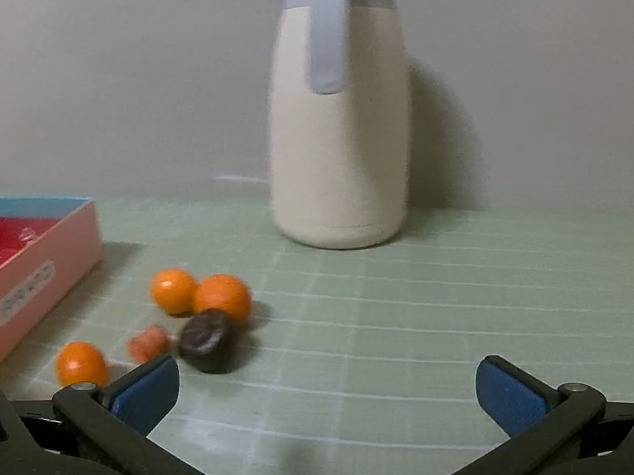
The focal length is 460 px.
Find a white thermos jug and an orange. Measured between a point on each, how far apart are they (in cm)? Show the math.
White thermos jug: pixel (334, 29), depth ≈ 29.1 cm
Orange: pixel (219, 292), depth ≈ 28.3 cm
Difference in the image plane ≈ 19.4 cm
Depth difference = 29.1 - 28.3 = 0.8 cm
Total distance = sqrt(difference in the image plane^2 + depth difference^2) = sqrt(19.4^2 + 0.8^2) = 19.4 cm
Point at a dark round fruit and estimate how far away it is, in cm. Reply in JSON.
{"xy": [206, 341], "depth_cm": 24.8}
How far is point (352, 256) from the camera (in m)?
0.40
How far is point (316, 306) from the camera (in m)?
0.33
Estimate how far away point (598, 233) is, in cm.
45.1
